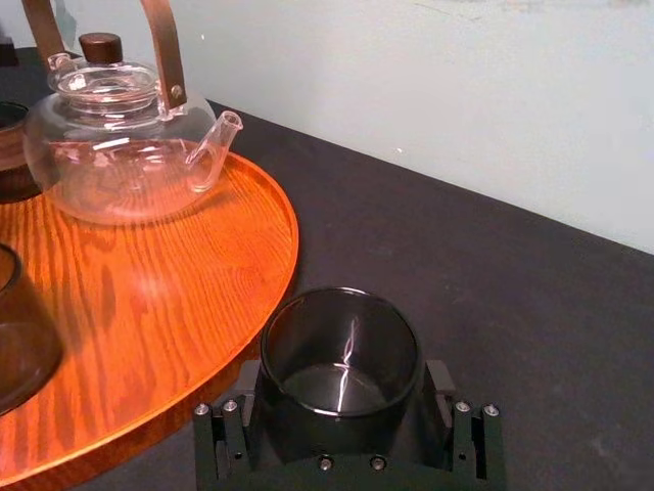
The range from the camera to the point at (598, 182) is 13 inches.
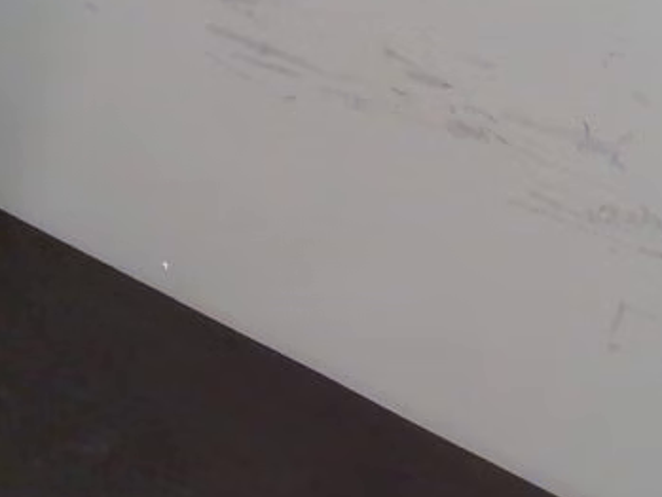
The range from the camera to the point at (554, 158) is 15 inches.
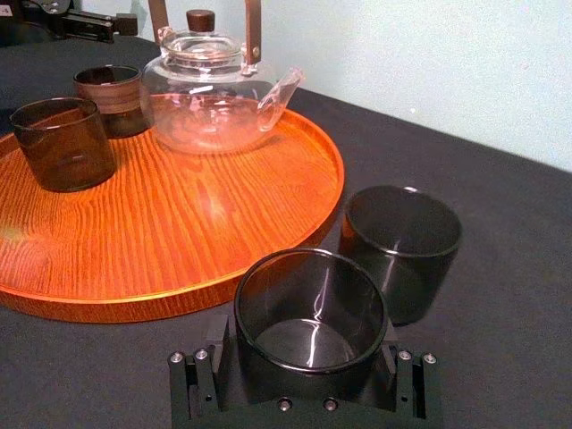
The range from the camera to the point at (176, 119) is 13 inches.
